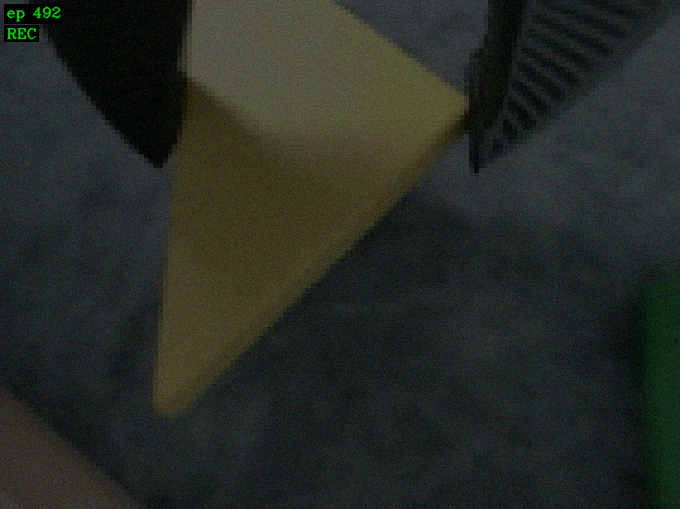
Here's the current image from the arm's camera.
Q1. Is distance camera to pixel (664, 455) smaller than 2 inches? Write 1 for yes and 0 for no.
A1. 0

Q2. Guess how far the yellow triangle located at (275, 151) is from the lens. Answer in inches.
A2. 4.4 inches

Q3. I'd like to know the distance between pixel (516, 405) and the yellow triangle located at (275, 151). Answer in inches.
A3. 2.3 inches

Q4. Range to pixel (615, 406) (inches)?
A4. 4.2 inches

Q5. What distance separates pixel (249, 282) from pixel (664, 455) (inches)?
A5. 2.7 inches

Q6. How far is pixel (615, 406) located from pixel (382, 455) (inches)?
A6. 1.6 inches

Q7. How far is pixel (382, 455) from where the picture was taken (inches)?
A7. 4.4 inches

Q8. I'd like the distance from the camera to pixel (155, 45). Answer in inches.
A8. 3.7 inches

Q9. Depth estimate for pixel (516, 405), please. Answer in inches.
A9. 4.4 inches

